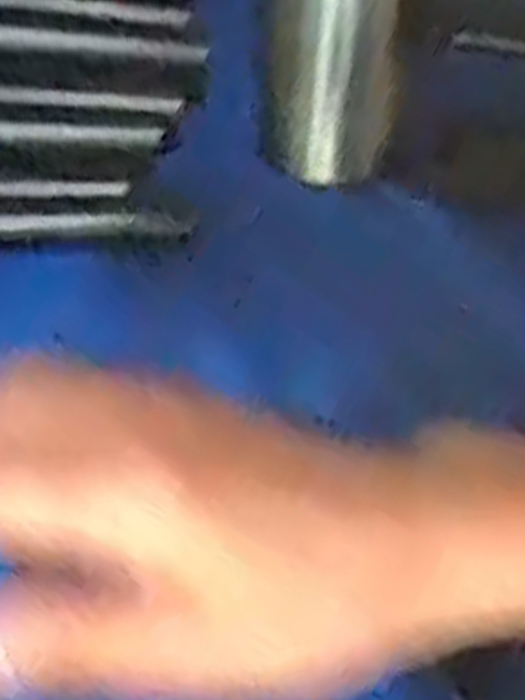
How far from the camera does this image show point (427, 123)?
1.003 m

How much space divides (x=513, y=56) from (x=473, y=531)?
561 millimetres

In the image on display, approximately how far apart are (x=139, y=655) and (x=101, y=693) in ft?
0.048

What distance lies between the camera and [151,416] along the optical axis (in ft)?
1.157

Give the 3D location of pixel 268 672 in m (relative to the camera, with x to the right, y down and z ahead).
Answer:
(0.002, 0.080, 0.342)

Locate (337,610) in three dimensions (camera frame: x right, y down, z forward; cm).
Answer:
(1.8, 6.5, 34.3)

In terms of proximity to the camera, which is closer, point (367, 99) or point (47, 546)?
point (47, 546)

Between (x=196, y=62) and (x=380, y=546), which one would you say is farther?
(x=196, y=62)

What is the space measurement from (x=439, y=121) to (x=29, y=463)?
2.309 feet

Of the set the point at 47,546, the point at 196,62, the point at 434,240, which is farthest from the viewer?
the point at 196,62

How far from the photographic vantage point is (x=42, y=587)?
33.7cm

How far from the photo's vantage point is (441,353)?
64.5 cm

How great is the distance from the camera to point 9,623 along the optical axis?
34.1cm

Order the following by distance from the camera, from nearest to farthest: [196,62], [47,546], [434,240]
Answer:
[47,546]
[434,240]
[196,62]

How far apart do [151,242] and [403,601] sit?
0.330 m

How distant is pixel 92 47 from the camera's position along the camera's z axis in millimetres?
687

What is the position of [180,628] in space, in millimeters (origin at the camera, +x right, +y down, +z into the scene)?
(-20, 68, 338)

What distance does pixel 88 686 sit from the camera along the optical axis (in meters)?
0.343

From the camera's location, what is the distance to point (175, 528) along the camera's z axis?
0.335 m

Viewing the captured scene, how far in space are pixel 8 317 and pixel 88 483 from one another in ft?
0.932

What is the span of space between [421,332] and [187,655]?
0.330m

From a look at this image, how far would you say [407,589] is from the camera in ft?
1.163
